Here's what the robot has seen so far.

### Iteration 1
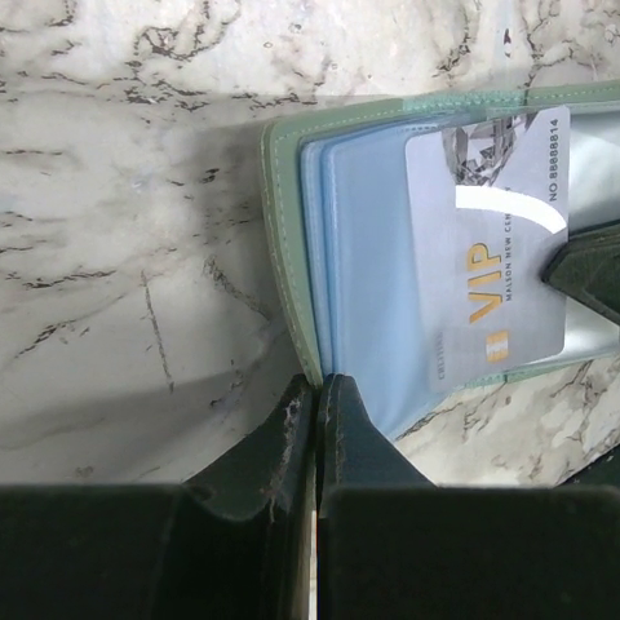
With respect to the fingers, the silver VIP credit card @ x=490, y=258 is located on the right.

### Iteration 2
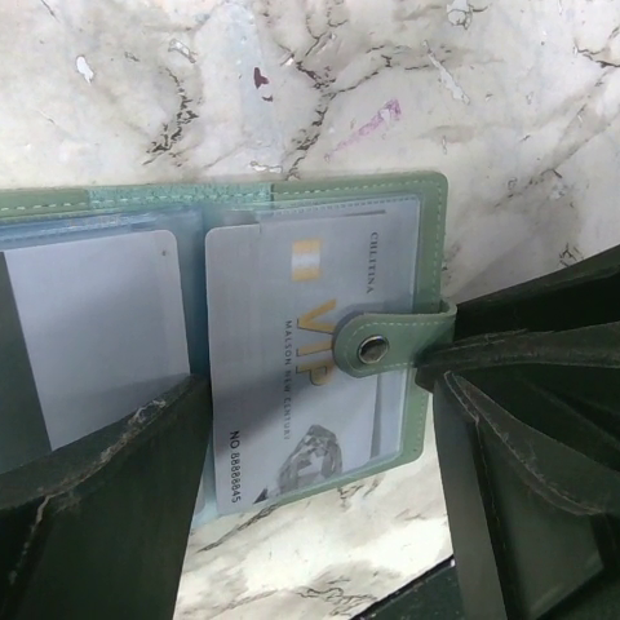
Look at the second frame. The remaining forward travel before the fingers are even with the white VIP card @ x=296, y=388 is 0.9 centimetres.
